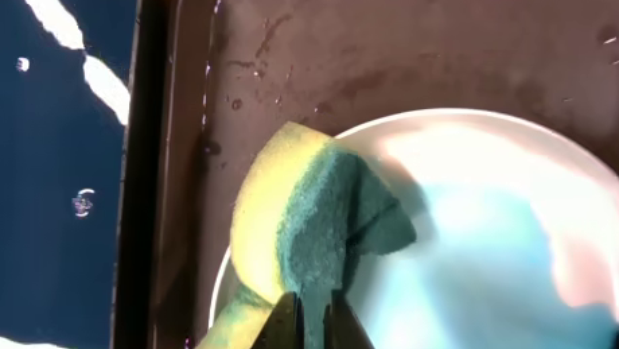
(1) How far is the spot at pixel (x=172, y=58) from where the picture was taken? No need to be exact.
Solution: Roughly 17 cm.
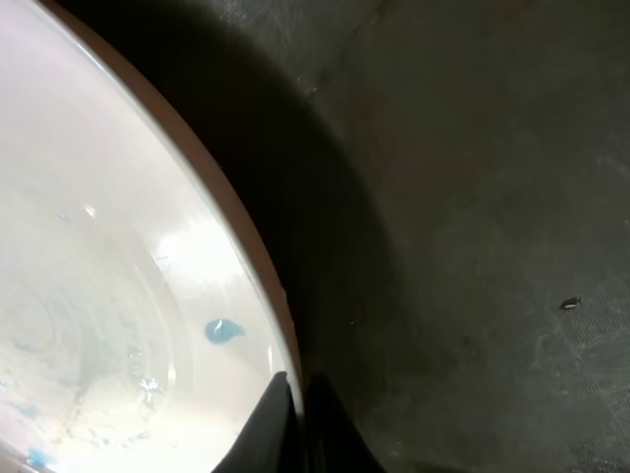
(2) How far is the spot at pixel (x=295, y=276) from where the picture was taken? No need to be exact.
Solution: Roughly 10 cm.
